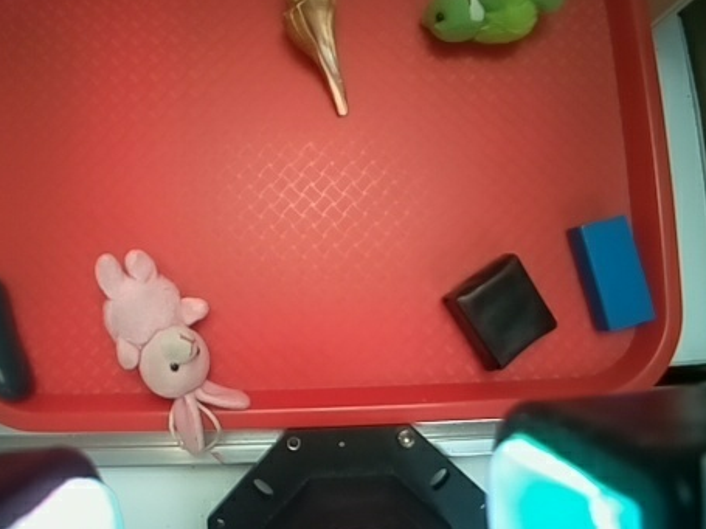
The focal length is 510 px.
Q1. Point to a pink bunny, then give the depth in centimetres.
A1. (159, 329), 24 centimeters

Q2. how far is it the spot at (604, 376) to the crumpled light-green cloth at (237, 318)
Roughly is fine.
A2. I can't tell, because I don't see any crumpled light-green cloth.

